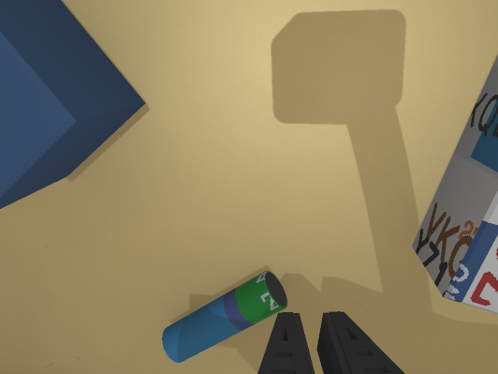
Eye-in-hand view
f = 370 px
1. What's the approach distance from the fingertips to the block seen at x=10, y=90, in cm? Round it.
1 cm
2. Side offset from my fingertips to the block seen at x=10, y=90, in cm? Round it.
left by 8 cm
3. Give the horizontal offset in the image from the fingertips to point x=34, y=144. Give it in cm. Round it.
left by 7 cm
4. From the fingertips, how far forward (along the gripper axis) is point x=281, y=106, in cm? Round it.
4 cm
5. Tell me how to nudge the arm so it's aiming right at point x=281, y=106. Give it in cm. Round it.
left by 1 cm / up by 6 cm
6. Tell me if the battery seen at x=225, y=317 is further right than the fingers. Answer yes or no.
no
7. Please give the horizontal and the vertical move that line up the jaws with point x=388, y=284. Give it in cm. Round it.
right by 3 cm / up by 0 cm
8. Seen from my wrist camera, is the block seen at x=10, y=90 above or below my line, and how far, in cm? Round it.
up by 7 cm
